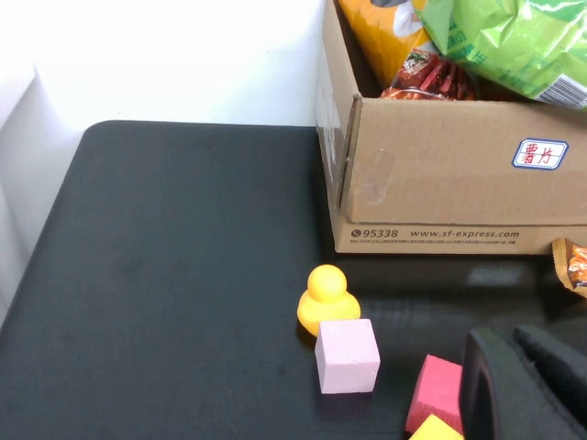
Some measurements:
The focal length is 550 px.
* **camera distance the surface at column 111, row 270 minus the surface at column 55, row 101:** -0.165 m
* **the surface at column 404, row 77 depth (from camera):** 0.403 m
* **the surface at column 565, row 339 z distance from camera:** 0.433 m
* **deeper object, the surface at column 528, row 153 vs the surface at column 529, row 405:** the surface at column 528, row 153
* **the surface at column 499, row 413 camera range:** 0.080 m
